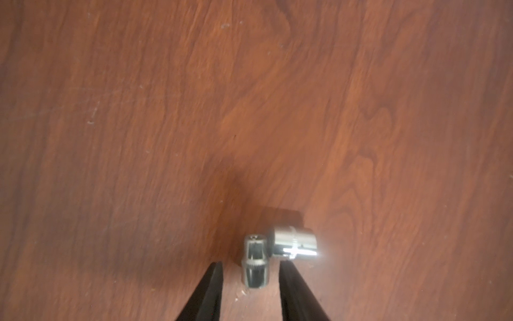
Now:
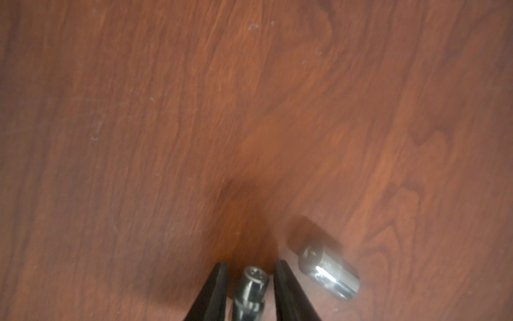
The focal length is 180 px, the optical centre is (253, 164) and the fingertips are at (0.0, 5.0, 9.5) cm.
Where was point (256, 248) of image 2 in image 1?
[238, 214]
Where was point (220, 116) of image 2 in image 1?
[201, 100]
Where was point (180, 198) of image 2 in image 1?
[169, 172]
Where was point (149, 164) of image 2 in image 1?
[140, 143]
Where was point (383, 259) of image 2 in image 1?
[348, 218]
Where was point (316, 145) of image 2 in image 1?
[283, 122]
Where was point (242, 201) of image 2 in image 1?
[224, 172]
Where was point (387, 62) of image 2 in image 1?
[337, 52]
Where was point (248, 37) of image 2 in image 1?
[221, 34]
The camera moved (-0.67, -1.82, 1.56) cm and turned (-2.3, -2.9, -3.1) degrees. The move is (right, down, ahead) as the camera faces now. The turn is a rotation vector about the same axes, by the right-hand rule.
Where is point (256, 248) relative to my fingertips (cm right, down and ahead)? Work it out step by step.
Same point in image 1: (238, 214)
Lens distortion: small
Without the rotation = (238, 214) rotated by (2.3, 2.9, 3.1) degrees = (245, 206)
Parallax in y = 206 - 248 = -42 px
Pixels from centre = 206 - 164 = 42 px
Depth = (focal length × move down - pixels from centre × move ahead) / parallax = (180 × (-1.82) - 42 × 1.56) / (-42) = (-327.6 - 65.52) / (-42) = -393.12 / (-42) = 9.4 cm
Right of the camera ≈ 0.2 cm
Down from the camera ≈ 4.1 cm
From the fingertips = (right, down, depth) - fingertips = (0.2, 4.1, 9.4) - (0.0, 5.0, 9.5) = (0.2, -0.9, -0.1) cm
If I closed now, would that point be between the fingertips? yes
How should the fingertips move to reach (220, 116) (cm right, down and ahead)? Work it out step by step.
Same point in image 1: (201, 100)
Lens distortion: small
Without the rotation = (201, 100) rotated by (2.3, 2.9, 3.1) degrees = (214, 90)
Parallax in y = 90 - 116 = -26 px
Pixels from centre = 90 - 164 = -74 px
Depth = (focal length × move down - pixels from centre × move ahead) / parallax = (180 × (-1.82) - (-74) × 1.56) / (-26) = (-327.6 - (-115.44)) / (-26) = -212.16 / (-26) = 8.2 cm
Right of the camera ≈ -1.5 cm
Down from the camera ≈ -2.0 cm
From the fingertips = (right, down, depth) - fingertips = (-1.5, -2.0, 8.2) - (0.0, 5.0, 9.5) = (-1.5, -7.0, -1.3) cm
If I closed now, would that point be between the fingertips? no
